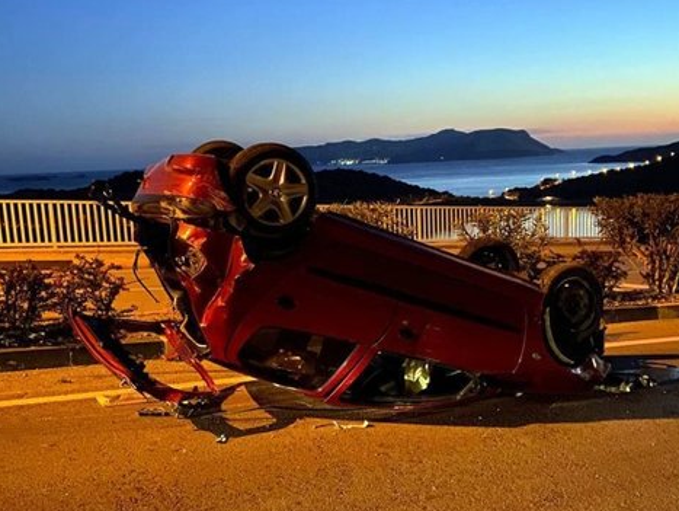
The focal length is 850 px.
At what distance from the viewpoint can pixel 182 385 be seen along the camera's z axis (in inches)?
279

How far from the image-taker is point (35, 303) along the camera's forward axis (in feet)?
28.4

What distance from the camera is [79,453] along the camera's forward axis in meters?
5.24

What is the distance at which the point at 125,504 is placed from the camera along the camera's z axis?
14.5ft

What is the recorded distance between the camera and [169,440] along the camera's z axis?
217 inches

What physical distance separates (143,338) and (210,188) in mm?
4161

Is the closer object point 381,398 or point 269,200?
point 269,200

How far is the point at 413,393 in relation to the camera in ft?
19.8

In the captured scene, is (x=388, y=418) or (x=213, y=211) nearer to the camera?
(x=213, y=211)

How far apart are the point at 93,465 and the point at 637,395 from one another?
4265 mm

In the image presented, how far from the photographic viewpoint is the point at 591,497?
15.0 feet

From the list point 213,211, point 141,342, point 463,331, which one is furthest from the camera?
point 141,342

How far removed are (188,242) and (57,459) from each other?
5.07 feet

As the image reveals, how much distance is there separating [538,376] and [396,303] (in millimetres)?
1526

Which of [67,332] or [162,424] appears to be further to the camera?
[67,332]

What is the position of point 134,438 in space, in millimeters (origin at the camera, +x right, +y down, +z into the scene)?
(-1344, 1202, 5530)

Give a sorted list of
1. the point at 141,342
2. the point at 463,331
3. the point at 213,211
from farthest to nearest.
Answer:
the point at 141,342 > the point at 463,331 > the point at 213,211

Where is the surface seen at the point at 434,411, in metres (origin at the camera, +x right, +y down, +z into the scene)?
(0.69, 1.13, 6.12)

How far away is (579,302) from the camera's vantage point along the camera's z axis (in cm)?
639

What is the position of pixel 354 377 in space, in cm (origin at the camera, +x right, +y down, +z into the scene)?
(9, 79, 543)

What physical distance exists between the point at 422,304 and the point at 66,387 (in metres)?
3.21

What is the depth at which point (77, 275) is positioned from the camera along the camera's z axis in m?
9.00

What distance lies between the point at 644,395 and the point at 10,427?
15.8 feet
